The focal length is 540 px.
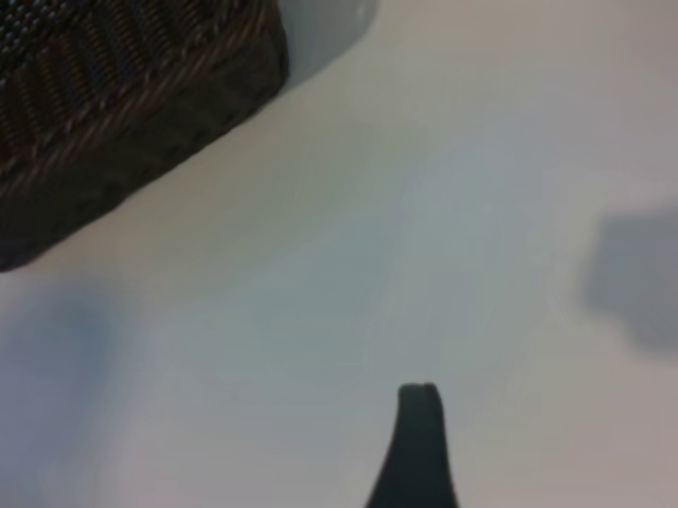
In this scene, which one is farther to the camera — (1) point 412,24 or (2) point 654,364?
(1) point 412,24

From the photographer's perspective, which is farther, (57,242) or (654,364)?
(57,242)

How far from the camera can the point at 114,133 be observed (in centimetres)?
33.8

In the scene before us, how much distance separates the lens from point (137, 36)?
413 millimetres

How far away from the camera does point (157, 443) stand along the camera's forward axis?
0.333 meters

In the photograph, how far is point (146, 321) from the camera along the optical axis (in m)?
0.365

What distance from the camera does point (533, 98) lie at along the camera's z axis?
333 mm

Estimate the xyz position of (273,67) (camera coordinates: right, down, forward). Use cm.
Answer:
(-4.5, -11.6, 36.0)

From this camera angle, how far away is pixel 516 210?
12.34 inches

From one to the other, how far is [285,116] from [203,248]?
109 mm

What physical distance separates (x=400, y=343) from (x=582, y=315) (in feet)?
0.316

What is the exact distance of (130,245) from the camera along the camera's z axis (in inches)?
15.40

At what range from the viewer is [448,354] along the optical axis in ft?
0.977

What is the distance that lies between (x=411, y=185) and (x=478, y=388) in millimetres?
127

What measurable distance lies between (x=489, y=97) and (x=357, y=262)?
13.3cm

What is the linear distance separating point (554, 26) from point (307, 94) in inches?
6.54

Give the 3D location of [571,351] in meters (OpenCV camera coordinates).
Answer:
(0.117, 0.056, 0.280)

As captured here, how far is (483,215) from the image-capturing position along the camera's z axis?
1.044 feet

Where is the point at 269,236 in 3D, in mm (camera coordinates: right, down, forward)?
(-48, -4, 358)

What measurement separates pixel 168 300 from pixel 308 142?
14.3 centimetres
